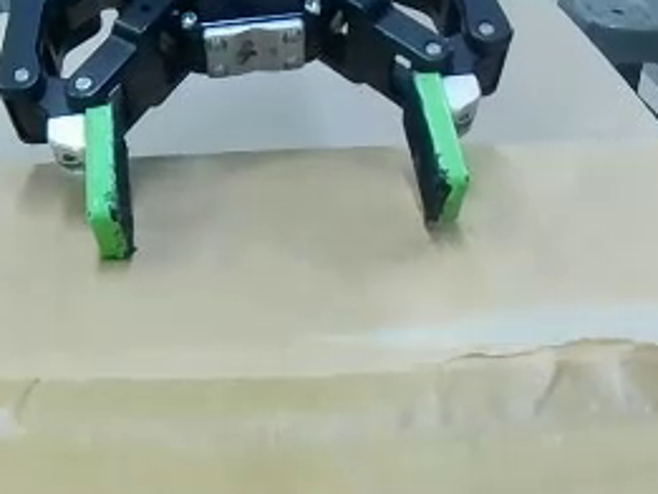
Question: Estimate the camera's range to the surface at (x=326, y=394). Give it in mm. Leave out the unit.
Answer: 202

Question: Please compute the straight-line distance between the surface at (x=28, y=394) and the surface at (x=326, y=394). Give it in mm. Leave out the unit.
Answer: 67

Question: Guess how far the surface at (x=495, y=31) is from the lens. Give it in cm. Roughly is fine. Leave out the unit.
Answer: 26

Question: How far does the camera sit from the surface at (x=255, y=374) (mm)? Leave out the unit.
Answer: 208

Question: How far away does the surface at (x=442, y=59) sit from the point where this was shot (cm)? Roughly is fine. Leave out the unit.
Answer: 25

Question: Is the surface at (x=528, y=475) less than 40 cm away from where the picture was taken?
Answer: Yes.

